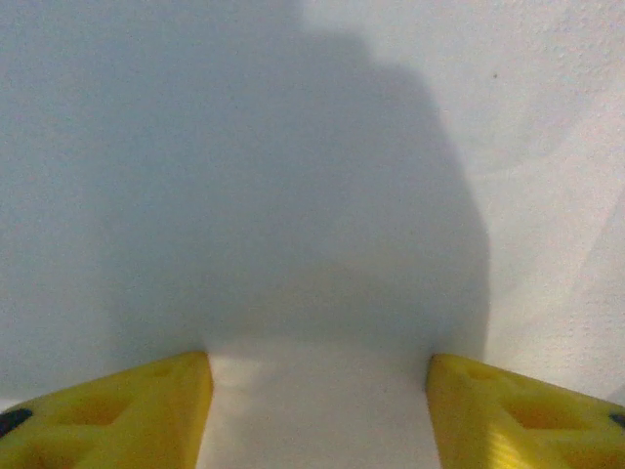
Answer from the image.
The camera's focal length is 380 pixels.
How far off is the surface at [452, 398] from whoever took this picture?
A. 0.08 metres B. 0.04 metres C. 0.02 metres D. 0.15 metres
A.
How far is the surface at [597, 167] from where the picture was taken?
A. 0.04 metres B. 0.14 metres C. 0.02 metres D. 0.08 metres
D.
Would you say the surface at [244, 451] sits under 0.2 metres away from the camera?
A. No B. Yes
B.
